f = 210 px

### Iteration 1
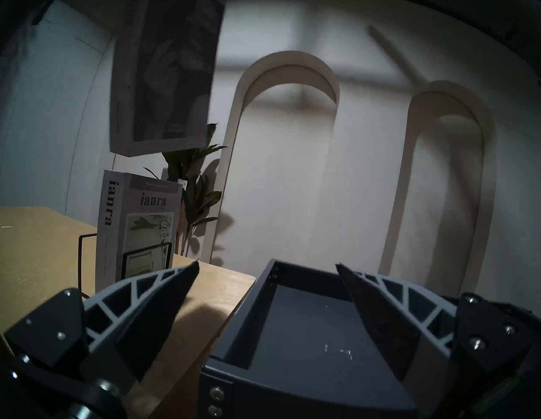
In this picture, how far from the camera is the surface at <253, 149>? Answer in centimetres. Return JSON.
{"answer_cm": 176}
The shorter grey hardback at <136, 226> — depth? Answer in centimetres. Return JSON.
{"answer_cm": 32}

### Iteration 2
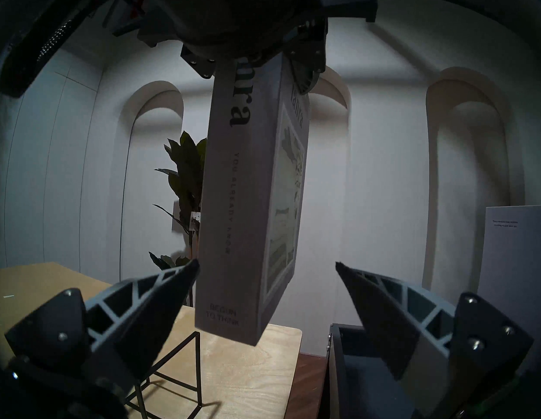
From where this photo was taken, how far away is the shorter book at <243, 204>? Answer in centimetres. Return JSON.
{"answer_cm": 13}
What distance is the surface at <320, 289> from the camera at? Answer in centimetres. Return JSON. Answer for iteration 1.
{"answer_cm": 46}
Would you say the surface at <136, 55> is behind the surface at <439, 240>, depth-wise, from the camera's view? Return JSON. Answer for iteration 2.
{"answer": true}
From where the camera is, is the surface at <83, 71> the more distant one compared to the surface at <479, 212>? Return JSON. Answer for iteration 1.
{"answer": true}
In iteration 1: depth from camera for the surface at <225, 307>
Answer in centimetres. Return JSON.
{"answer_cm": 47}
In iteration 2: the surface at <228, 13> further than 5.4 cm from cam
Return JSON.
{"answer": true}
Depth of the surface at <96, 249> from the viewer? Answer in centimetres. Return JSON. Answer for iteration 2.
{"answer_cm": 185}
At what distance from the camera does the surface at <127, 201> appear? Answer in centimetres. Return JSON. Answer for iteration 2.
{"answer_cm": 201}
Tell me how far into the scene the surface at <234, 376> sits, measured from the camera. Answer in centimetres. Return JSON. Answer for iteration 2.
{"answer_cm": 36}
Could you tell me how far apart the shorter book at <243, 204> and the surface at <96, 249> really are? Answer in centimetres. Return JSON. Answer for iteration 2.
{"answer_cm": 244}
